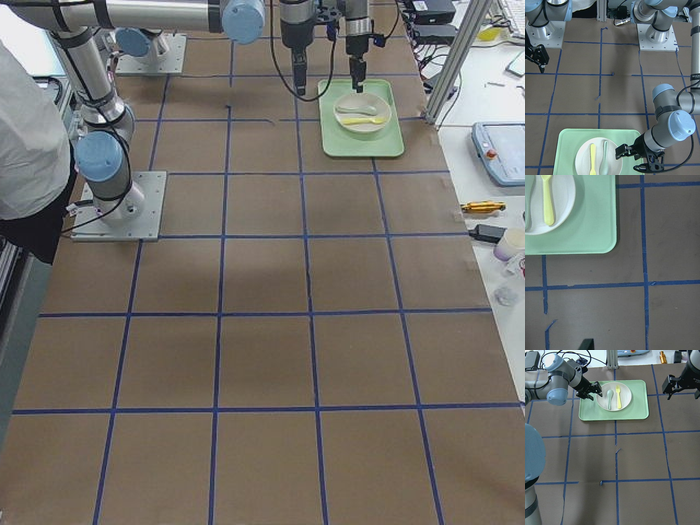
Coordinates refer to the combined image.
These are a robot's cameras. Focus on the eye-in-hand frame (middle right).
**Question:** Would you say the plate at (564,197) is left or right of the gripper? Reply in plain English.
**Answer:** The plate at (564,197) is positioned to the gripper's left.

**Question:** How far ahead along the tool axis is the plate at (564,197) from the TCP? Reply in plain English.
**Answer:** The approach depth from the fingertips to the plate at (564,197) is about 31.3cm.

